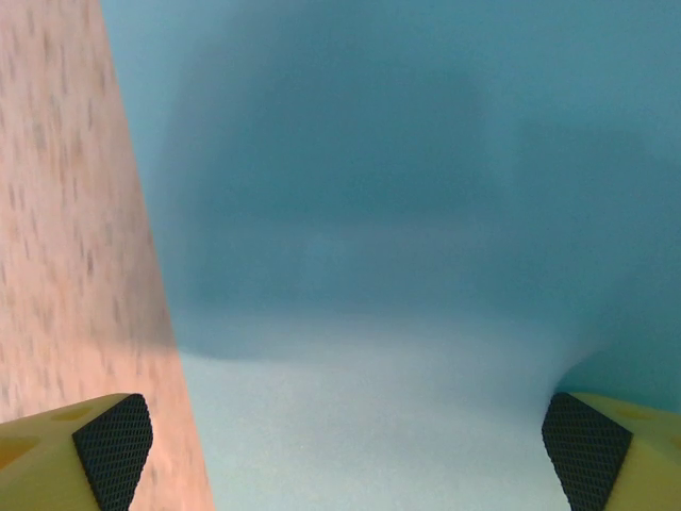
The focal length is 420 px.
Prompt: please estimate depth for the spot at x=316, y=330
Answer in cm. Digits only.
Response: 10.1

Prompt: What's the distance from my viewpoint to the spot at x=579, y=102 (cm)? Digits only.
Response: 8.0

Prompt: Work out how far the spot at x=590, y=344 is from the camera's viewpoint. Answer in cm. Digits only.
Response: 8.8

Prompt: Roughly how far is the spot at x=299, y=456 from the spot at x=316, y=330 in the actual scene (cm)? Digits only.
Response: 3.6

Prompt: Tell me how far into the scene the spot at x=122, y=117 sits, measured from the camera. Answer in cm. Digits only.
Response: 10.1

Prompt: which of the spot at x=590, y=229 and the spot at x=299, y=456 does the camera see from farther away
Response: spot at x=299, y=456

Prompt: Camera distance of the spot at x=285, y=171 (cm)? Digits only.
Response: 9.5

